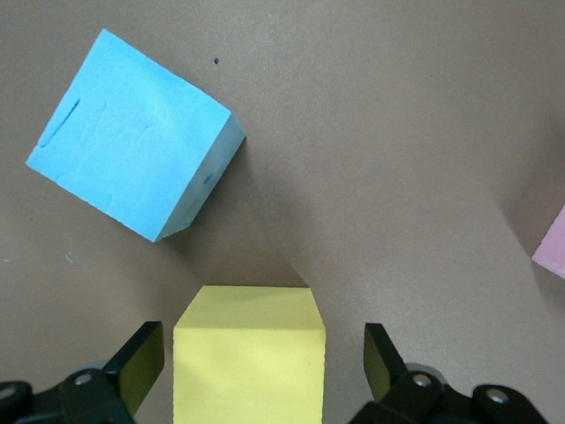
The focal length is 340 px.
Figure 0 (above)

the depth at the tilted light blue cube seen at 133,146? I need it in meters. 0.132 metres.
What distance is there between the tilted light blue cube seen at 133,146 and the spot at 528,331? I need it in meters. 0.241 metres.
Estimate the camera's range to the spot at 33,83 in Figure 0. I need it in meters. 0.186 metres.
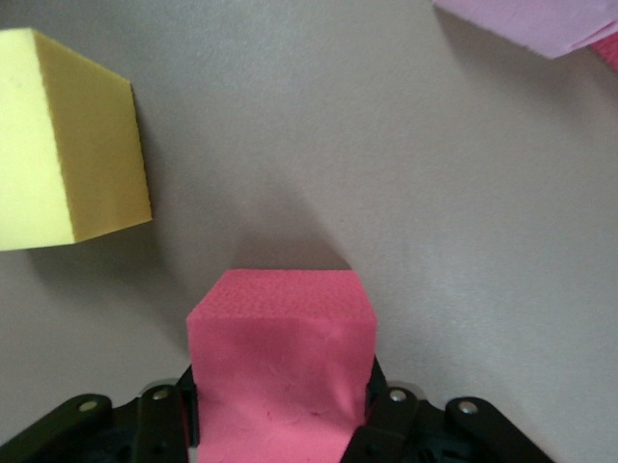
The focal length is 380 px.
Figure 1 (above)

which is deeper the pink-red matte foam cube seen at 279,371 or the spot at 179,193 The spot at 179,193.
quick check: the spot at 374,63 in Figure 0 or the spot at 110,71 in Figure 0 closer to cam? The spot at 110,71 in Figure 0.
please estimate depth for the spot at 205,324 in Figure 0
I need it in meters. 0.139 metres.
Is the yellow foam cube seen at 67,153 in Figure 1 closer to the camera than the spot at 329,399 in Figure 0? Yes.
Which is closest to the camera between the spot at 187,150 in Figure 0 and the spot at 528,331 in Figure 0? The spot at 187,150 in Figure 0.
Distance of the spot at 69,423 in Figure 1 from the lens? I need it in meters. 0.099 metres.
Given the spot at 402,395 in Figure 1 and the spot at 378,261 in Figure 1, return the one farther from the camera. The spot at 378,261 in Figure 1.
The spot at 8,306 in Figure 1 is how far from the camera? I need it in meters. 0.175 metres.
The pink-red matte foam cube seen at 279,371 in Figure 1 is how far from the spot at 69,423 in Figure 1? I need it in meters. 0.058 metres.
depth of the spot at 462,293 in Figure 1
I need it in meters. 0.180 metres.
